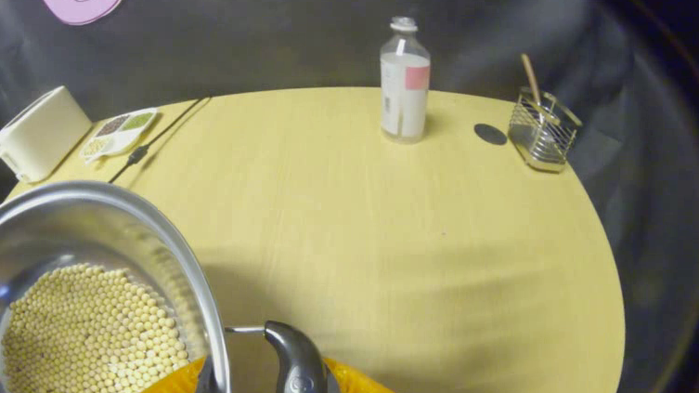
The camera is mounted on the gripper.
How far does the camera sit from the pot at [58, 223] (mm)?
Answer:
134mm
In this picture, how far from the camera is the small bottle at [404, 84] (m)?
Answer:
0.346m
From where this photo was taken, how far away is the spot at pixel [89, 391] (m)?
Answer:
0.097m
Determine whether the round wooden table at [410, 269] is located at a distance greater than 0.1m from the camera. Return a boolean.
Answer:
true
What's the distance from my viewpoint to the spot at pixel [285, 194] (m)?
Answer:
0.343m
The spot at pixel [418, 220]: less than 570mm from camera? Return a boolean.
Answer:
true
